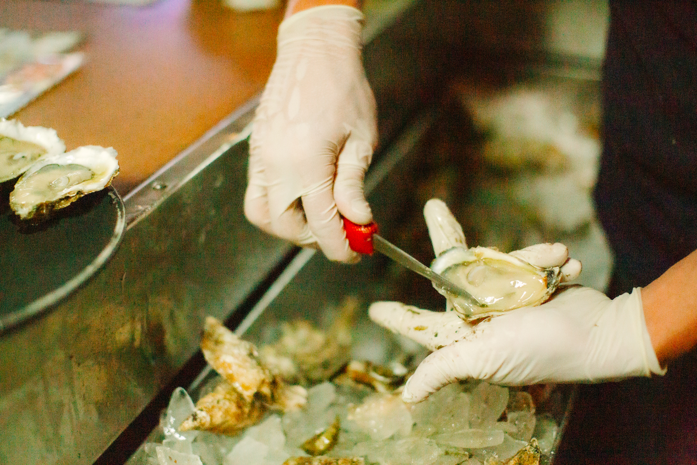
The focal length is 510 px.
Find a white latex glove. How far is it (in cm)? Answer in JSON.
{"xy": [523, 331], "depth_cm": 30.4}
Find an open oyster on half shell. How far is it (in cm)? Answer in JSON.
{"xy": [493, 268], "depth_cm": 34.4}
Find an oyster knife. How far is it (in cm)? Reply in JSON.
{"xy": [384, 247], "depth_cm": 36.2}
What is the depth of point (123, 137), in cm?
41.6
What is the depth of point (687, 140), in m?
0.410
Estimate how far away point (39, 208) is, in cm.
27.6
